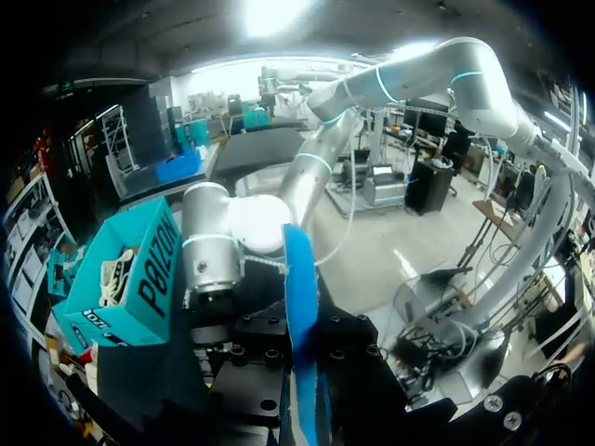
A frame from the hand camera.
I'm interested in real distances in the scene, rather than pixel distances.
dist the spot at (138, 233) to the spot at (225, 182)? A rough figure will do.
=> 0.68 metres
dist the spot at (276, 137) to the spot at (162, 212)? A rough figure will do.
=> 1.44 metres
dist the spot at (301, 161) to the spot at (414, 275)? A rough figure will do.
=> 1.34 metres
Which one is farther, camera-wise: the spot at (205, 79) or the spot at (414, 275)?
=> the spot at (205, 79)
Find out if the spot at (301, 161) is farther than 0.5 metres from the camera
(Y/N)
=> N
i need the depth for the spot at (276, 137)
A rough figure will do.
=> 1.65 metres
